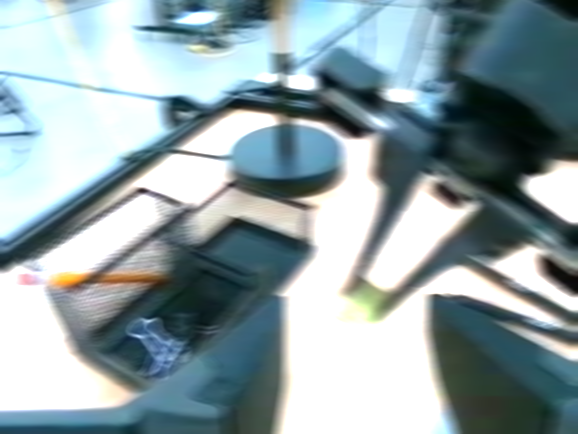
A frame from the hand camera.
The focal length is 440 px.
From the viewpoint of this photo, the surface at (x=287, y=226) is 439 mm away.
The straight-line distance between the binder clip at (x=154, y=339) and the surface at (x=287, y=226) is 169 mm.
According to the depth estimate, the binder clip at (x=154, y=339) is 327 mm from the camera.
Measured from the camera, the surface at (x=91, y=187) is 523 mm away.
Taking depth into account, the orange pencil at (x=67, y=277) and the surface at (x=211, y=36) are 4499 mm apart.
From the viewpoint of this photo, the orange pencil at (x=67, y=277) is 268 mm away.
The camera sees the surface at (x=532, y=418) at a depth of 59 mm.
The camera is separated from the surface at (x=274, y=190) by 513 mm.
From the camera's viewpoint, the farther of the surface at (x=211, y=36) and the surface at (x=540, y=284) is the surface at (x=211, y=36).
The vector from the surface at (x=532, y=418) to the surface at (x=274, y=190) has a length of 460 mm.
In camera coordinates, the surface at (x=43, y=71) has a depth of 3803 mm.
